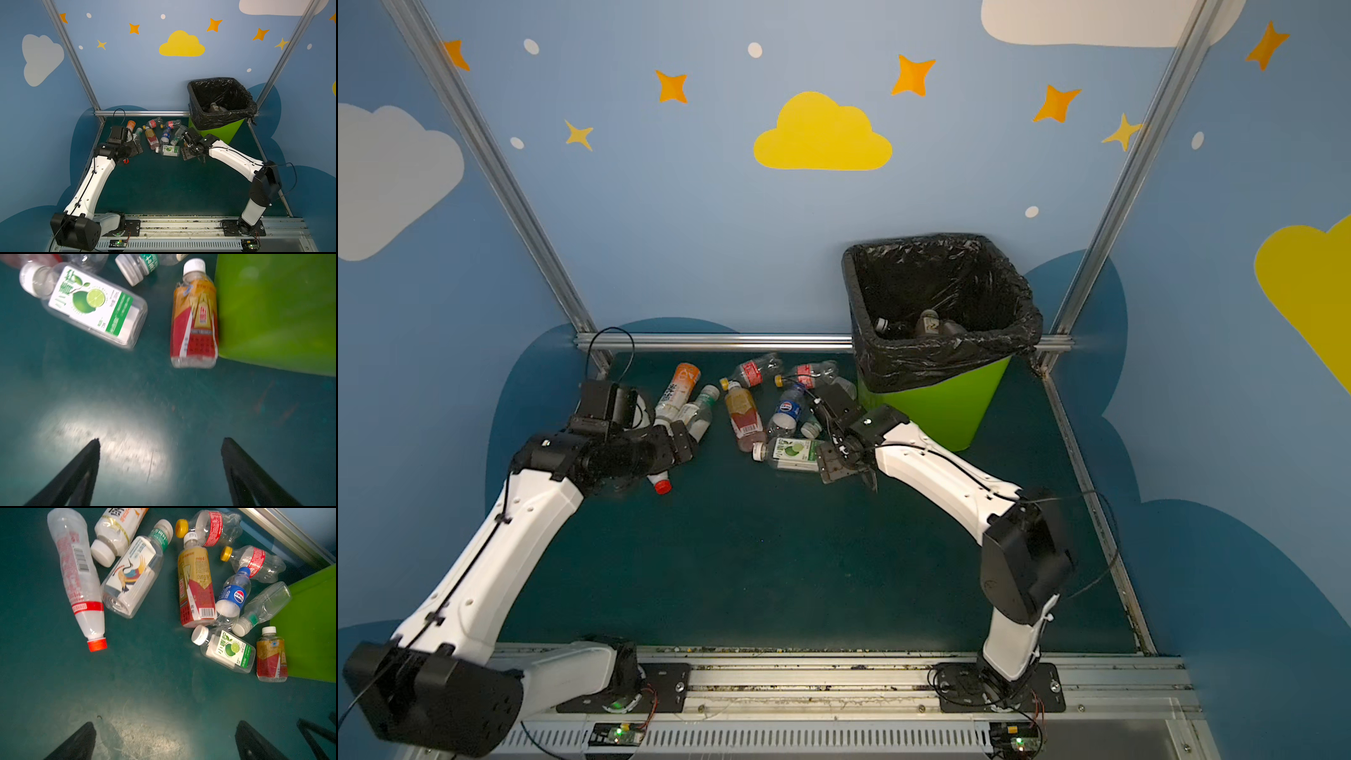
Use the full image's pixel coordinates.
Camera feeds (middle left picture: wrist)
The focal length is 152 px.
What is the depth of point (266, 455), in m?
0.241
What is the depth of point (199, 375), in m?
0.238
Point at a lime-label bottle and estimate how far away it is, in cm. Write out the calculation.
Position in the image: (90, 303)
Endpoints: (21, 270), (141, 326)
Size in the image = sqrt((141 - 21)^2 + (326 - 270)^2) = 132 px
True size ≈ 16.1 cm
Depth = focal length * true size / size in the image = 152 * 16.1 / 132 = 18.5 cm
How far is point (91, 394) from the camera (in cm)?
22.9
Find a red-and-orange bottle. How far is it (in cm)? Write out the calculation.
Position in the image: (194, 315)
Endpoints: (194, 258), (194, 367)
Size in the image = 367 - 258 = 109 px
True size ≈ 13.0 cm
Depth = focal length * true size / size in the image = 152 * 13.0 / 109 = 18.1 cm
